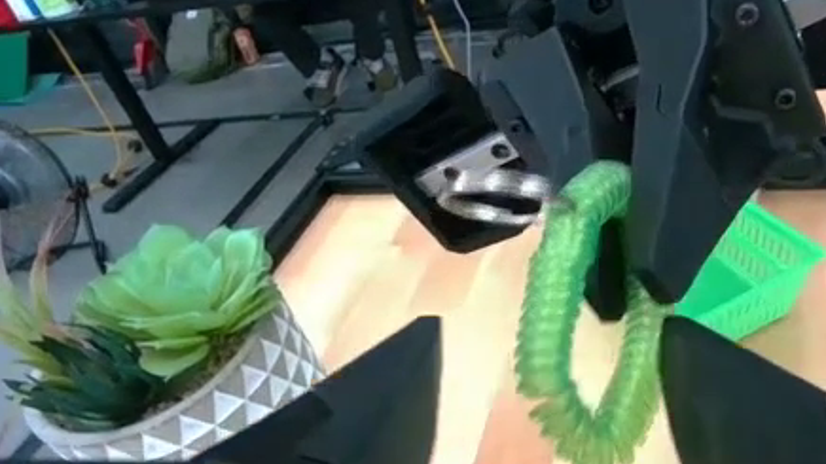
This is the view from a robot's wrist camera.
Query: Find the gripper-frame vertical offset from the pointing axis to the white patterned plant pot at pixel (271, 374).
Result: Down: 117 mm
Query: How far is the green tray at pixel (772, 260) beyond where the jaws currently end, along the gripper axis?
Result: 288 mm
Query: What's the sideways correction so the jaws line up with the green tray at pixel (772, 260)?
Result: Right: 174 mm
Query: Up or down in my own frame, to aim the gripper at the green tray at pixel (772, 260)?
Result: Down
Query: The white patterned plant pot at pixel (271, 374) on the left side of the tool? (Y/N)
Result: Y
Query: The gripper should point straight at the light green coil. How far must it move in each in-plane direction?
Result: Right: 9 mm / down: 16 mm
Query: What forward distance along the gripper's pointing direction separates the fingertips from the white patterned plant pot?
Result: 176 mm
